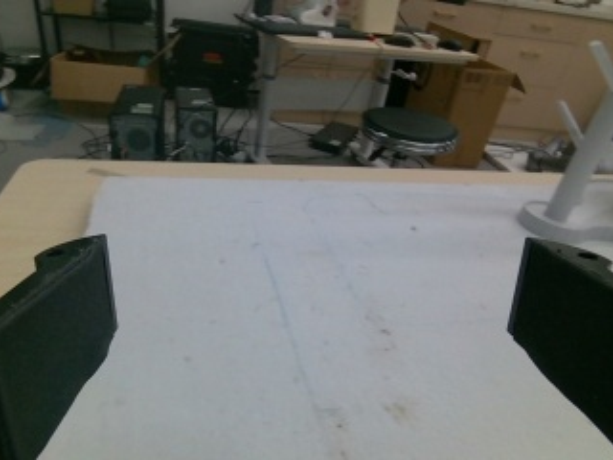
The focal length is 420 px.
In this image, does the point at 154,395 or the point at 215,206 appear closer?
the point at 154,395

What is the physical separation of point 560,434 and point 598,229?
0.27m

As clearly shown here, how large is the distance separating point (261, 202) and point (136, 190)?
0.367ft

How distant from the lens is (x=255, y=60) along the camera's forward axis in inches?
100.57

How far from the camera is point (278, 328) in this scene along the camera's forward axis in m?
0.25

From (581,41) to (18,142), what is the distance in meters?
3.25

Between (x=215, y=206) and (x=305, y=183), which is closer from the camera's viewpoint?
(x=215, y=206)

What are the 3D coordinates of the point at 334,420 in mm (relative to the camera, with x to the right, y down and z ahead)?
(13, 93, 204)

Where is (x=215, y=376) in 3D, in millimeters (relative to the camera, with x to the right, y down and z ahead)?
(-48, 76, 213)

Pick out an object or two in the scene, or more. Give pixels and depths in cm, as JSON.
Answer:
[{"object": "post", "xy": [602, 125], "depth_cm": 37.2}]

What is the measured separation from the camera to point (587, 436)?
0.738 ft

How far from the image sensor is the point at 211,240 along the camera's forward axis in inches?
12.37

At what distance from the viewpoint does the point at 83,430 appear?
6.93 inches

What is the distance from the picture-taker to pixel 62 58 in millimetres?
2234

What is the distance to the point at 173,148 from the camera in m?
1.65

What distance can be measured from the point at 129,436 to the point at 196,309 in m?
0.09

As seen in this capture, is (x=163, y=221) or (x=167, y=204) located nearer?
(x=163, y=221)

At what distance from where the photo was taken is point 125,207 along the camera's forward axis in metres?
0.33
